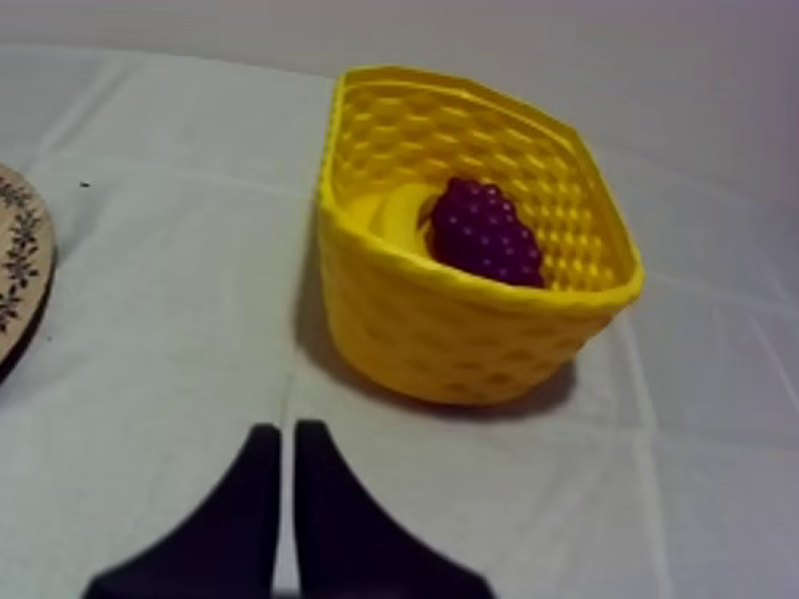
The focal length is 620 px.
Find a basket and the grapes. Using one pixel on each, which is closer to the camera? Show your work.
Basket: pixel (428, 335), depth ≈ 28.8 cm
Grapes: pixel (485, 231), depth ≈ 39.3 cm
Depths: 28.8 < 39.3
Answer: basket
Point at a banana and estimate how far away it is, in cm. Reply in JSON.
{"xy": [394, 215], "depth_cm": 41.6}
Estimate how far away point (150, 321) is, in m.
0.36
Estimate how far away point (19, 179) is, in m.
0.42
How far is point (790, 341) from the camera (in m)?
0.44
